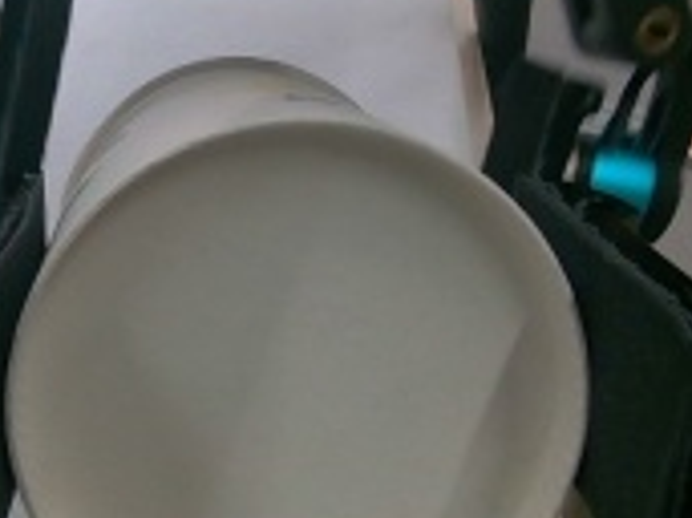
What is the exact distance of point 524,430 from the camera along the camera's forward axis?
88mm

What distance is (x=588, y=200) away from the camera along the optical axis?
105mm

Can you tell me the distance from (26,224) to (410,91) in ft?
0.776

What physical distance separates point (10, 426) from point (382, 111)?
0.784 feet

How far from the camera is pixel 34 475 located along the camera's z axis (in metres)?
0.080

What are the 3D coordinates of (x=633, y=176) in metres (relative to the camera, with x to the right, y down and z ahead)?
(0.041, -0.012, 0.138)

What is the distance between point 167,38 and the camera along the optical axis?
1.009ft

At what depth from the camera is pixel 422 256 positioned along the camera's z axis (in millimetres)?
84

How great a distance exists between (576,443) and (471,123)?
0.232m

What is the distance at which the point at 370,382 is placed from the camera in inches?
3.32

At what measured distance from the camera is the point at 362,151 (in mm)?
82

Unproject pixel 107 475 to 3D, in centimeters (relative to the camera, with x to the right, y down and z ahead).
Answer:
(-2.3, 2.0, 8.1)

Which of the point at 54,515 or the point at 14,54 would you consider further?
the point at 14,54

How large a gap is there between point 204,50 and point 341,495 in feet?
0.812

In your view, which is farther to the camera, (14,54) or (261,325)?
(14,54)

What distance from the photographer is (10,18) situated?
11.3cm

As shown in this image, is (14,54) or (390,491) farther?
(14,54)

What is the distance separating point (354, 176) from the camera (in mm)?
82

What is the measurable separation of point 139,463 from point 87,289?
1.7 cm

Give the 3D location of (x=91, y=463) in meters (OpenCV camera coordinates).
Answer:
(-0.024, 0.019, 0.081)
